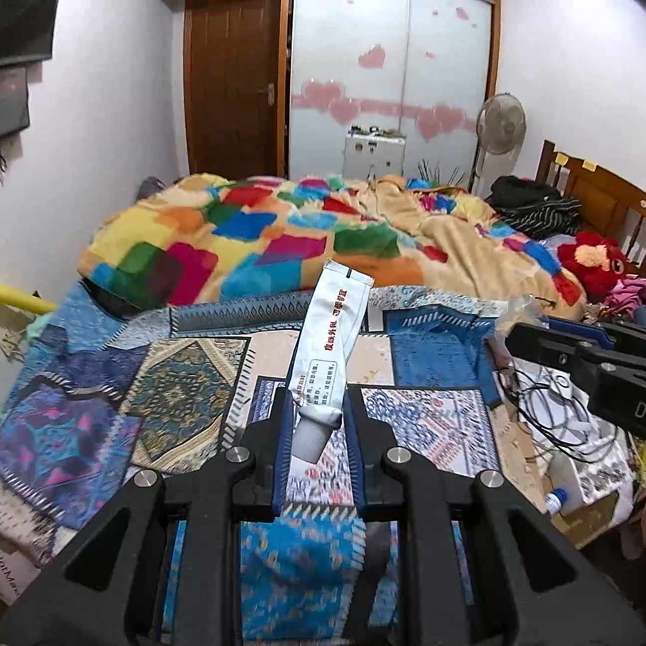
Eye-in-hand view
Q1. From this photo, how wide is the white squeezed tube near 339,301 (millimeters)?
A1. 22 mm

Q2. Tell which is farther away: the multicolour blanket near 257,236 or the fan near 502,117.
A2. The fan

Q3. How far away from the viewer does the patchwork bedspread near 108,398 sit (millimeters)?
A3. 344 mm

